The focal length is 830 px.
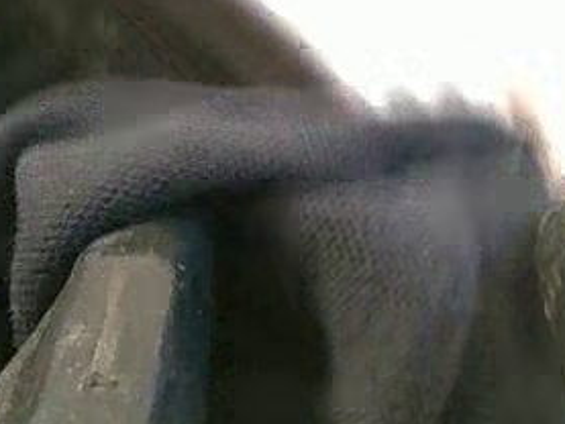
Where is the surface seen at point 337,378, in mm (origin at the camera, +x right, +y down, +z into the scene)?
(6, 18, 91)

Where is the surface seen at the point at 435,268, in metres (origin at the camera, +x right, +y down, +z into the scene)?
(0.016, 0.006, 0.089)

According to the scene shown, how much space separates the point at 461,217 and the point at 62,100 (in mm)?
51

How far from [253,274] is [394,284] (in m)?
0.015

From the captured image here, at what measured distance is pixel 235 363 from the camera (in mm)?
95

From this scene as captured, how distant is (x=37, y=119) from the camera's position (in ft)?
0.331

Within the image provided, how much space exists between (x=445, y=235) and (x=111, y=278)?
0.122 ft

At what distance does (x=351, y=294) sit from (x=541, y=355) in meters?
0.023

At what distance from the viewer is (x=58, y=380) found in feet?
0.211

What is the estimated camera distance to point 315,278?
9.0 cm

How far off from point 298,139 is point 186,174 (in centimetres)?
1.3

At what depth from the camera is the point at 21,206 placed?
0.093m

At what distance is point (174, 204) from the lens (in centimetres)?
8.7

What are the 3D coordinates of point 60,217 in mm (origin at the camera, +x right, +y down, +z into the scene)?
(-23, 0, 85)

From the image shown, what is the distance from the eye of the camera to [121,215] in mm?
85

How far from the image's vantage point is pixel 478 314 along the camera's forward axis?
9.2 centimetres

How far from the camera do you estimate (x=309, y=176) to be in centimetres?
9.0
